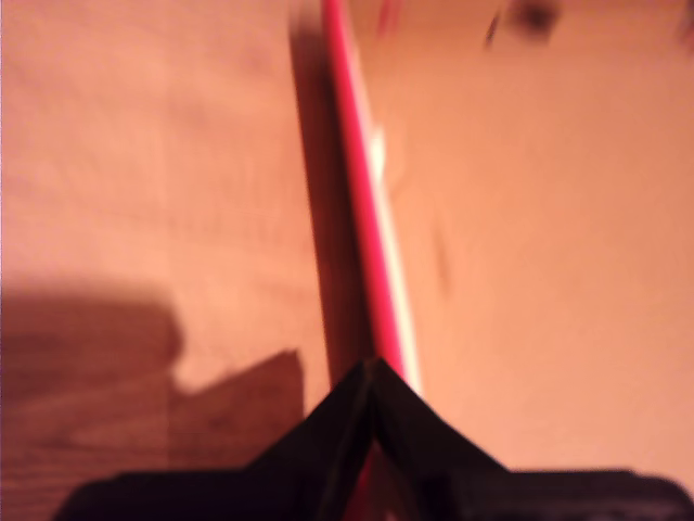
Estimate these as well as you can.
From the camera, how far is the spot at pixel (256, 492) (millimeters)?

55 mm.

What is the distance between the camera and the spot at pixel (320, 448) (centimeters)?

8.6 cm.

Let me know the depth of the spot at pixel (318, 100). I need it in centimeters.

26.9 cm.

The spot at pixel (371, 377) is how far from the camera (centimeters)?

11.8 cm.

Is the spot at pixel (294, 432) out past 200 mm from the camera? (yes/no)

No.

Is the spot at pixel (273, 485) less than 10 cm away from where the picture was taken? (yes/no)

Yes.

